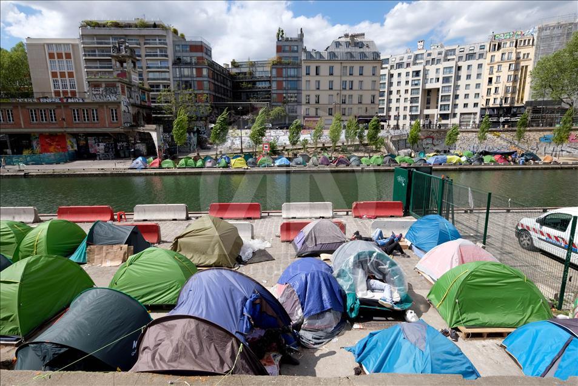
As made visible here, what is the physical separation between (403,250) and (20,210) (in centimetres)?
1734

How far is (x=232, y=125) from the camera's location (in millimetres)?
60406

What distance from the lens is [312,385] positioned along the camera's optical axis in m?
3.39

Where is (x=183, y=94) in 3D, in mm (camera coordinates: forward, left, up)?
(51750, 17242, 16102)

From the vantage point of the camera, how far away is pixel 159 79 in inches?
2442

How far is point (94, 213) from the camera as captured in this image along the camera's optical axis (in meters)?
15.1

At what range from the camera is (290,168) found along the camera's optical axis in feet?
111

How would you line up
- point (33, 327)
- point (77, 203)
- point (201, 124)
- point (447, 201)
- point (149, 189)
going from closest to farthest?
point (33, 327) < point (447, 201) < point (77, 203) < point (149, 189) < point (201, 124)

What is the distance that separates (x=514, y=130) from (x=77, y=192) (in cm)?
5612

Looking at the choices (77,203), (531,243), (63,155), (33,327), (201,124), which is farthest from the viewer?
(201,124)

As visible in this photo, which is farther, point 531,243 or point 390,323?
point 531,243

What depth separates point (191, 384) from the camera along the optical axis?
3.42m

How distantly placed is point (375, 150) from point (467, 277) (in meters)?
40.8

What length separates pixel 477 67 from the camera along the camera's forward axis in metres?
68.9

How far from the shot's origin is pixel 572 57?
45781 millimetres

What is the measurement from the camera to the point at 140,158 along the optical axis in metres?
34.2

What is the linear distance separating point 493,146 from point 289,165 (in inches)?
1342

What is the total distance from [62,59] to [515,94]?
291ft

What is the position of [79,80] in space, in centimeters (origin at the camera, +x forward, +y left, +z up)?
(6053, 3999, 2150)

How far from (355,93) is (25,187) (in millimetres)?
51591

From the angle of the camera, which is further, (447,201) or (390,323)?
(447,201)

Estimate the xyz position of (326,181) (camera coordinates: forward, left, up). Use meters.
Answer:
(29.67, -3.52, 1.11)

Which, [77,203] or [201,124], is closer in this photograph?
[77,203]
